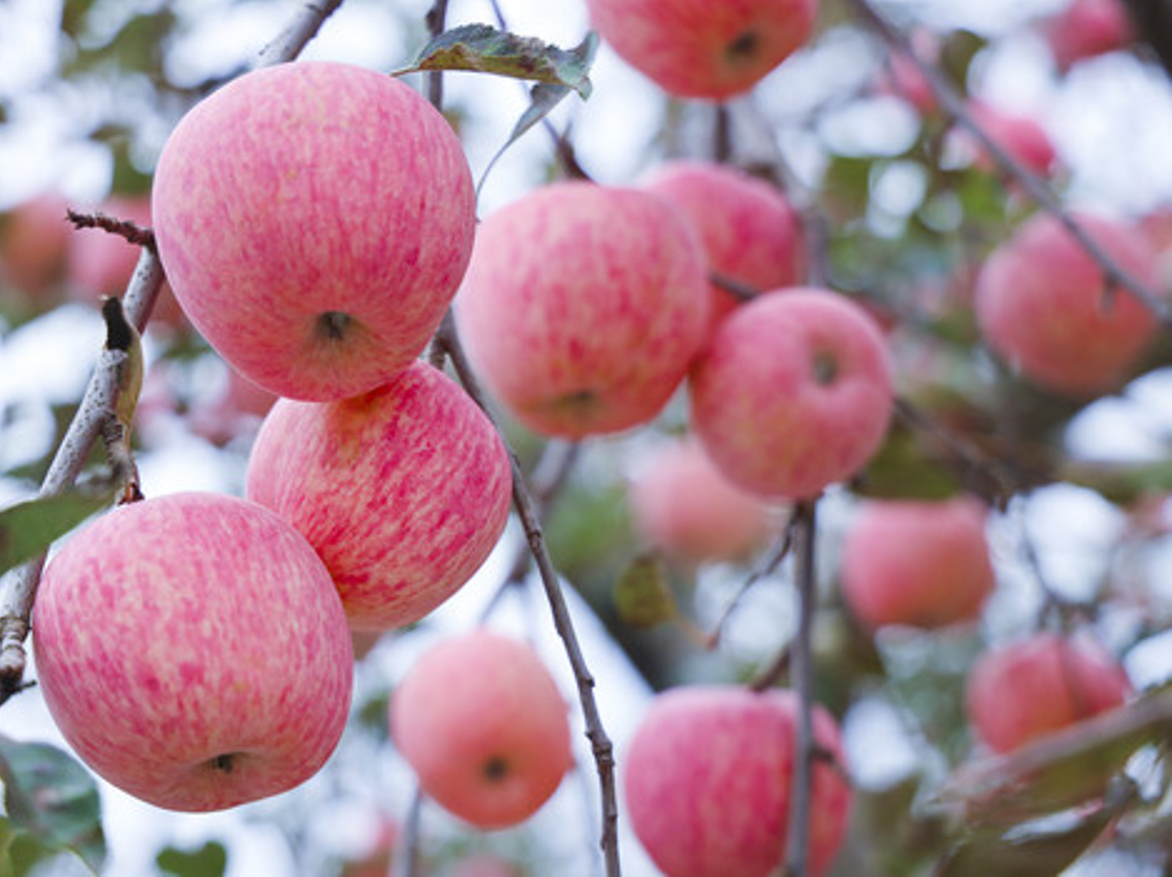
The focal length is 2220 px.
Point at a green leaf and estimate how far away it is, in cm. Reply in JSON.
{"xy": [508, 56], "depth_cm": 57.1}
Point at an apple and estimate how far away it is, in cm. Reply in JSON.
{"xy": [316, 226], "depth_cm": 54.4}
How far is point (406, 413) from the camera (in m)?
0.58
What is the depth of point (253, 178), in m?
0.55
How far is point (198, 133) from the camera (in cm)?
56.0
